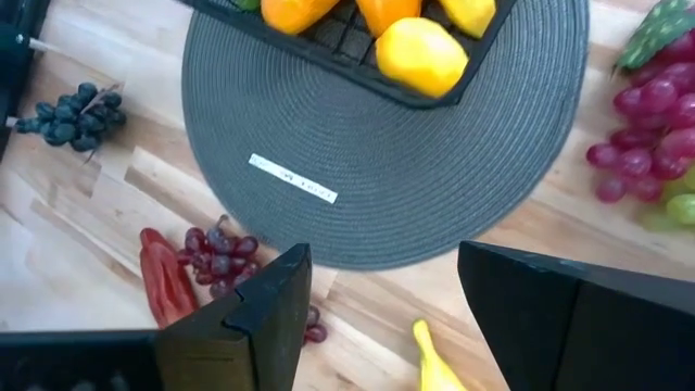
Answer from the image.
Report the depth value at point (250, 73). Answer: It's about 13.7 in away.
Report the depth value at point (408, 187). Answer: It's about 11.7 in away.
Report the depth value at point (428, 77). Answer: It's about 9.3 in away.
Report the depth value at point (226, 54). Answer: It's about 14.1 in away.
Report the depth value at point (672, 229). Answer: It's about 9.4 in away.
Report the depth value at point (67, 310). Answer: It's about 17.0 in away.
